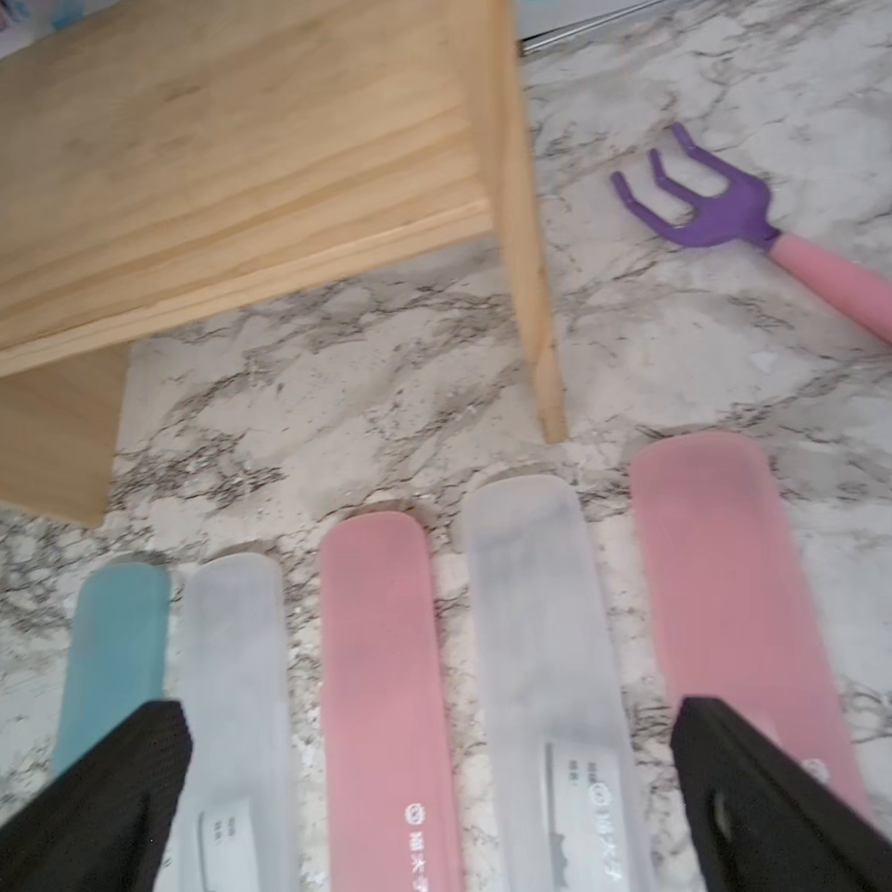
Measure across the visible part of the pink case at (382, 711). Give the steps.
True span ≈ 7.9 cm
Edge pixels: (320, 715), (444, 708)
Span in the image = √((444 − 320)² + (715 − 708)²) = 124 px
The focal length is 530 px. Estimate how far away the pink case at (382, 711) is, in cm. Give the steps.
Distance from the camera = focal length × true span / span in the image = 530 × 7.9 / 124 = 33.8 cm
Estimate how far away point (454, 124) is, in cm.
18.0
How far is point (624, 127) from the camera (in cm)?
42.3
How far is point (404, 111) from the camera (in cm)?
19.4
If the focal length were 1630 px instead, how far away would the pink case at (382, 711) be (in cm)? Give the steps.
Distance from the camera = focal length × true span / span in the image = 1630 × 7.9 / 124 = 103.8 cm
